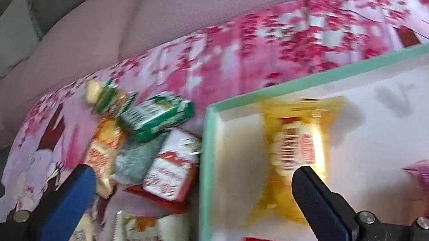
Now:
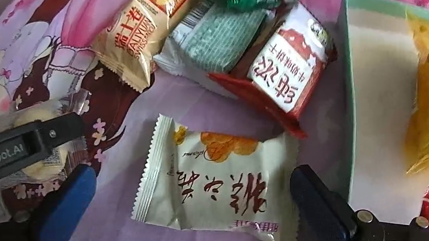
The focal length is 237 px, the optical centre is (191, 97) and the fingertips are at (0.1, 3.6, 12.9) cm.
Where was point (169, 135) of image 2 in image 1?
[122, 220]
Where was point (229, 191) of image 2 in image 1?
out of view
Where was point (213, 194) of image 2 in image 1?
out of view
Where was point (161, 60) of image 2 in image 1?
[115, 177]
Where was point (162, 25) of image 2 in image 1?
[112, 155]
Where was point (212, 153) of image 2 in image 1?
[140, 227]
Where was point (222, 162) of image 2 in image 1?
[143, 231]
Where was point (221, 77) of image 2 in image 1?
[132, 189]
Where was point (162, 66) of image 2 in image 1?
[116, 180]
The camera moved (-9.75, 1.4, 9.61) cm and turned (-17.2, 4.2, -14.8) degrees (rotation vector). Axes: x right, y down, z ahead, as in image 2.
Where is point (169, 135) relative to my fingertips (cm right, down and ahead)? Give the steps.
Same point in image 1: (122, 220)
Lens distortion: too large to triangulate
Depth by eye ≈ 14.2 cm
Right of the camera = (x - centre x) · depth / focal length = (169 - 191) · 14.2 / 237 = -1.3 cm
Down from the camera = (y - centre y) · depth / focal length = (135 - 97) · 14.2 / 237 = 2.3 cm
Offset = (right, down, depth) - fingertips = (-1.3, 2.3, 14.2) - (0.1, 3.6, 12.9) = (-1.4, -1.3, 1.3) cm
If I closed now, would that point be between the fingertips? no
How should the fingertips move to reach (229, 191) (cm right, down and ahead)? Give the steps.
Same point in image 1: out of view, so can't triangulate
Depth by eye ≈ 11.1 cm
Right of the camera ≈ 1.9 cm
Down from the camera ≈ 4.7 cm
Offset = (right, down, depth) - fingertips = (1.9, 4.7, 11.1) - (0.1, 3.6, 12.9) = (1.8, 1.1, -1.8) cm
If I closed now, would that point be between the fingertips? yes
